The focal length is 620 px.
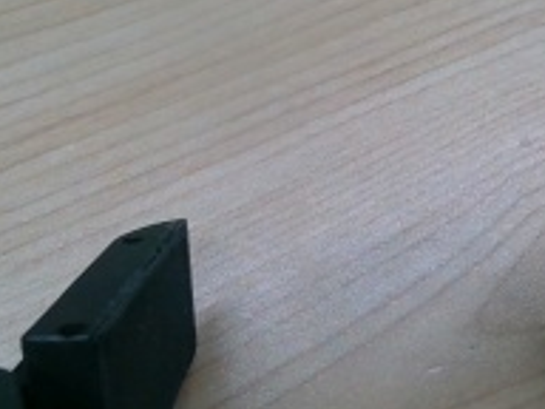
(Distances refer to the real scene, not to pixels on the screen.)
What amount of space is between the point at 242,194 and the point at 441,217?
0.039m

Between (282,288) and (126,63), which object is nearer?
(282,288)

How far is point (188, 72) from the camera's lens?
141mm

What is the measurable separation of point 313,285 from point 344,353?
1.4 cm

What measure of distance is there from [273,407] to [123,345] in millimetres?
40

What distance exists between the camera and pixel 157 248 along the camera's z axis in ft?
0.275

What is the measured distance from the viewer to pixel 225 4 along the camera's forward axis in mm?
152

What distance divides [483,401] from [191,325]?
5.0cm

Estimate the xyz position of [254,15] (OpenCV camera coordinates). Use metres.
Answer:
(-0.004, -0.045, 0.149)

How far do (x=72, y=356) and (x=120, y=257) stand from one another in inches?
0.77

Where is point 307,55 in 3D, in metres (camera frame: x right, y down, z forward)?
(0.008, -0.034, 0.142)

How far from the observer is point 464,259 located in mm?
112

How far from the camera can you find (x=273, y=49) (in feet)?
0.469

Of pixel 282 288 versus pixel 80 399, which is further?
pixel 282 288

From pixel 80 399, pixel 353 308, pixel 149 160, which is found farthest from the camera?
pixel 149 160

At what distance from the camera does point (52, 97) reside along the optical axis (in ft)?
0.458

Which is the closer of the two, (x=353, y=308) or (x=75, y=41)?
(x=353, y=308)

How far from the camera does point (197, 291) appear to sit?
0.371 feet

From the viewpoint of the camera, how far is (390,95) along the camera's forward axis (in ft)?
0.439

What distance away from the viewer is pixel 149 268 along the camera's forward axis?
0.079 metres

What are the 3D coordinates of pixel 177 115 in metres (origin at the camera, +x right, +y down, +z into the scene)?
(-0.020, -0.019, 0.135)

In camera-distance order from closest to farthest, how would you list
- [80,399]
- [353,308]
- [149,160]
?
1. [80,399]
2. [353,308]
3. [149,160]

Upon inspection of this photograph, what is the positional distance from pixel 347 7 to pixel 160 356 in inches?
4.00
